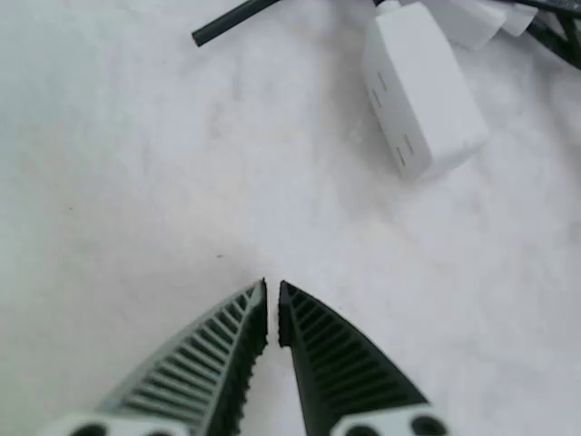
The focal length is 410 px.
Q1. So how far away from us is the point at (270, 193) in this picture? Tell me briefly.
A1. The point at (270, 193) has a depth from the camera of 174 mm.

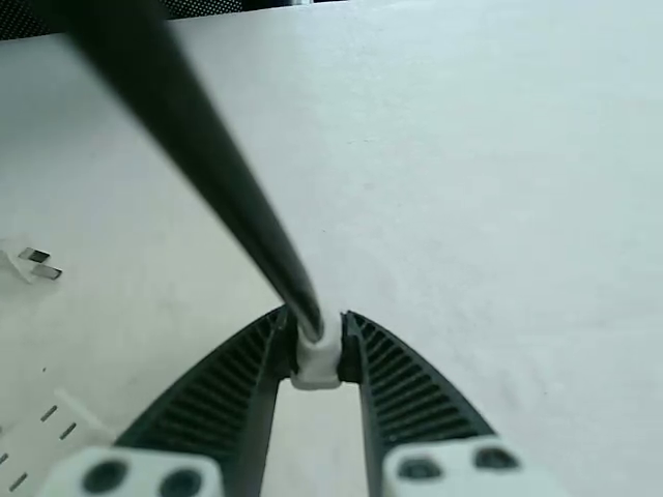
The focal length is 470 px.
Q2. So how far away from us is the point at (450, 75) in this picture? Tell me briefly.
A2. The point at (450, 75) has a depth from the camera of 316 mm.

